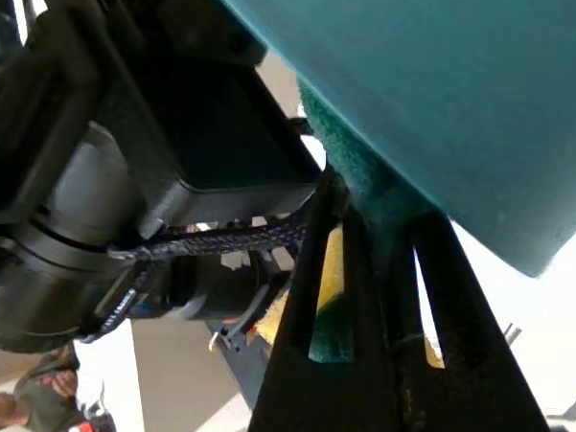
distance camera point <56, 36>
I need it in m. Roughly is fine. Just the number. 0.19
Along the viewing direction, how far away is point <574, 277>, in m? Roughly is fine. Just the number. 0.30
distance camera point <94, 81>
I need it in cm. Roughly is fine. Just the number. 19
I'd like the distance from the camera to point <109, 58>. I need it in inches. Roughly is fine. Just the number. 7
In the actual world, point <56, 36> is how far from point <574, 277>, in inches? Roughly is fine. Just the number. 10
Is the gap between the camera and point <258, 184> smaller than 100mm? nope
